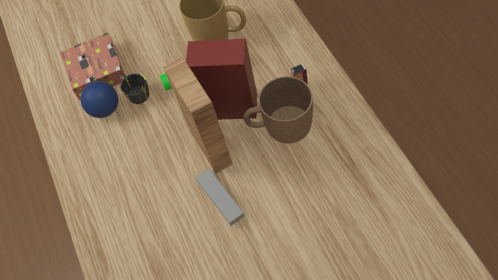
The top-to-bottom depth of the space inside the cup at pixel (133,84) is 31 mm.
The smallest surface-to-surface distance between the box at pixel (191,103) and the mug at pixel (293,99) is 50 mm.
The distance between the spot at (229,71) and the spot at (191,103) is 112 mm.
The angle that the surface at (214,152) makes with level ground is 90°.
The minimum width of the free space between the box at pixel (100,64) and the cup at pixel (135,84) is 20 mm.
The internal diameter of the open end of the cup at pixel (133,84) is 45 mm.
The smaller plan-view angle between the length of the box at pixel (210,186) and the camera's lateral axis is 55°.
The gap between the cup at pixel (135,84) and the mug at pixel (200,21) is 118 mm.
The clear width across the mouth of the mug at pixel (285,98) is 84 mm.
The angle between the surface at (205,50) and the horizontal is 0°.
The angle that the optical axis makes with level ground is 59°.
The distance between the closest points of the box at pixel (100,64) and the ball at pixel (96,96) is 11 mm.
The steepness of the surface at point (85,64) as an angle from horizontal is 0°.
